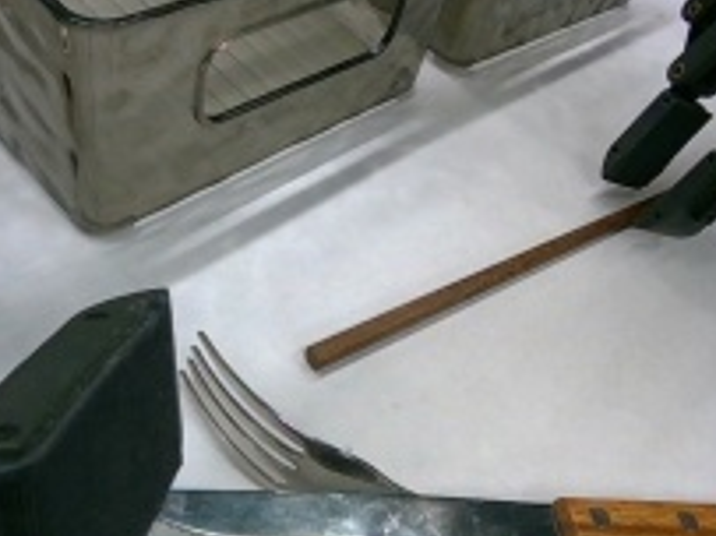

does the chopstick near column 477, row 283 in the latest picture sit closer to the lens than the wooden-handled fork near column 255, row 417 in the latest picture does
No
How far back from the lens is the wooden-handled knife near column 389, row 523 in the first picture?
About 17.9 cm
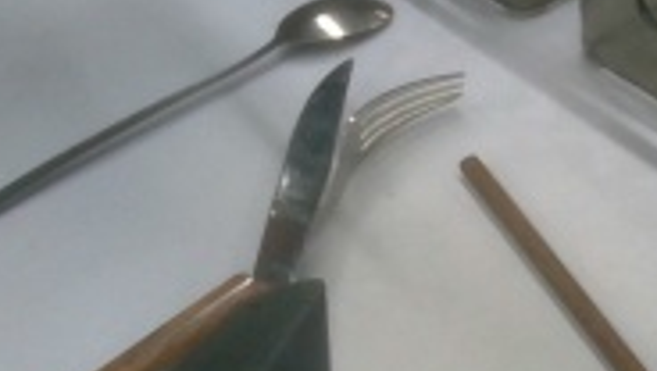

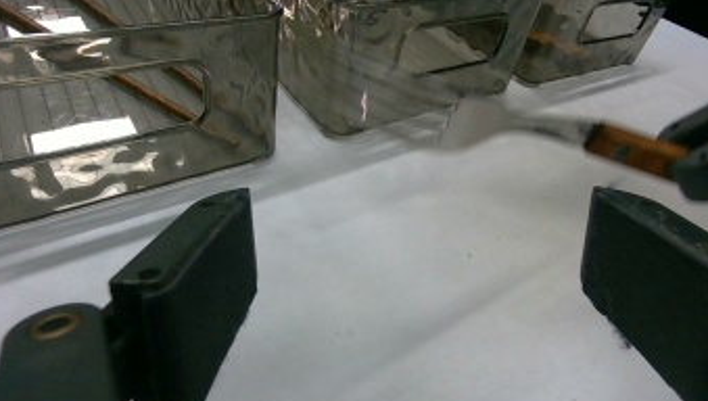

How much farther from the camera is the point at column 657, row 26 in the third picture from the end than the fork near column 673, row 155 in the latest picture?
23.9 cm
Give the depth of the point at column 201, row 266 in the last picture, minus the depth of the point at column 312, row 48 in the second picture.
-26.5 cm
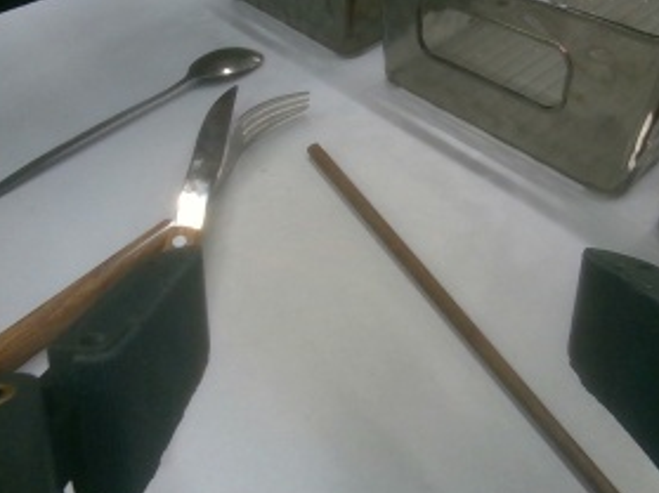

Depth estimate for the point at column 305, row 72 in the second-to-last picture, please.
About 24.4 cm
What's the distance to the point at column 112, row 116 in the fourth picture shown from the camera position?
About 31.7 cm
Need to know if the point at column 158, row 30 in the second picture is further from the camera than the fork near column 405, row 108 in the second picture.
Yes
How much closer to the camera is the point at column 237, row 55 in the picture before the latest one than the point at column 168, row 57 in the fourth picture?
17.3 cm
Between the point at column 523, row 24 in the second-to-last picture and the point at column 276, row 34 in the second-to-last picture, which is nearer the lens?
The point at column 276, row 34 in the second-to-last picture
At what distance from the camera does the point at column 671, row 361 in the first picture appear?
About 25.2 cm
